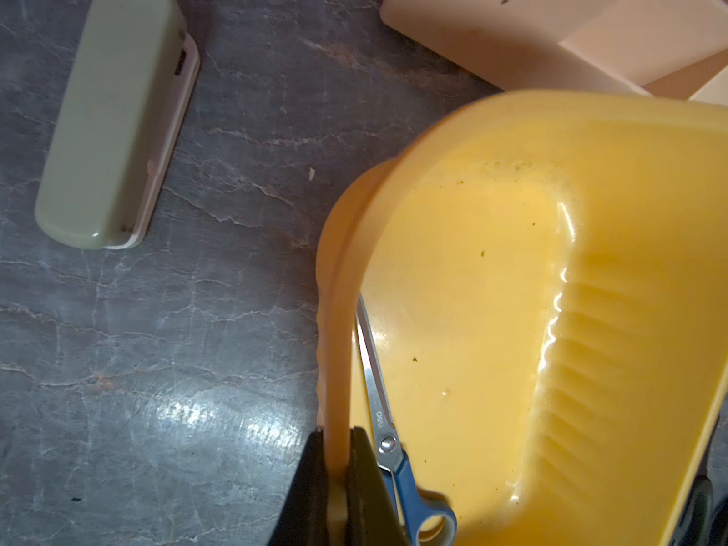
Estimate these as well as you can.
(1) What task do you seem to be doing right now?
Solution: I seem to be reaching down to grip the rim of a container, perhaps to move it.
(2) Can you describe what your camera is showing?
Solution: A yellow plastic bin with blue-handled scissors inside sits on a dark grey marbled surface, with a pale green case to the left, part of a pale pink container at the top and dark gripper tips at the bottom.
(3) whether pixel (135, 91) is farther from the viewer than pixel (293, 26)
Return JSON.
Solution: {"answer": false}
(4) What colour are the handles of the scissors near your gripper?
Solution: The handles are mainly blue.
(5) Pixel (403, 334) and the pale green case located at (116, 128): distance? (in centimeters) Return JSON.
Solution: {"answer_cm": 14.7}
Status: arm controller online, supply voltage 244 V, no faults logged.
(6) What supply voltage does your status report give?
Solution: The supply voltage is reported as 244 V.
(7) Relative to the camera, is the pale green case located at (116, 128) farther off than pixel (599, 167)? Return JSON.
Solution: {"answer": false}
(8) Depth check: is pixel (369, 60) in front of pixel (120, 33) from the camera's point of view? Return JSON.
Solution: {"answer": false}
